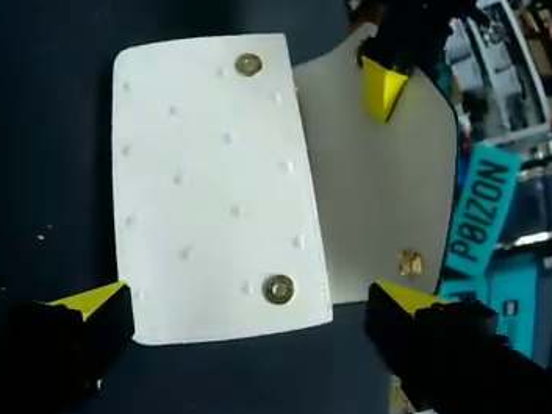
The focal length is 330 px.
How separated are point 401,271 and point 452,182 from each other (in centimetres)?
6.3

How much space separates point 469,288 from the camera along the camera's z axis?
816 millimetres

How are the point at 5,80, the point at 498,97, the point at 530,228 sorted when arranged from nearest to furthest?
1. the point at 5,80
2. the point at 530,228
3. the point at 498,97

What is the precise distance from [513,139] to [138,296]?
2.330 metres

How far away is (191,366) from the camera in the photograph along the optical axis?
0.260m

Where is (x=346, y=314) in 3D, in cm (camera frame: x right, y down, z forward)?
(10.2, 15.7, 45.4)

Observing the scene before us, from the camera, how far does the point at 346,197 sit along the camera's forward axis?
22.7 cm

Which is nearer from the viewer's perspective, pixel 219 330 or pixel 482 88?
pixel 219 330

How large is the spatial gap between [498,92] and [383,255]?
8.651 feet

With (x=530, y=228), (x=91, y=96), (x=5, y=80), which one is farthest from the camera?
(x=530, y=228)

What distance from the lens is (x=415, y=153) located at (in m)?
0.182

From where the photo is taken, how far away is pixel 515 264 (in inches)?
29.11

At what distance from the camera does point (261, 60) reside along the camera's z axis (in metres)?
0.213

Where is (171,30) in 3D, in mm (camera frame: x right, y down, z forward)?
(-102, -172, 279)

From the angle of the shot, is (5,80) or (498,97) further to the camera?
(498,97)

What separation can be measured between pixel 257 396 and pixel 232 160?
0.838 feet

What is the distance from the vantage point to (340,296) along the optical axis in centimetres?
23.0

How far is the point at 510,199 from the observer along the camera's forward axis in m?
0.703

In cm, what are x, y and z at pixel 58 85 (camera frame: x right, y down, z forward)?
(-16.2, -8.7, 19.5)

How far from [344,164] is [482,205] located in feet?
2.415

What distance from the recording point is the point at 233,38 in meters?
0.214

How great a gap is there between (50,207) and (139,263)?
79 mm
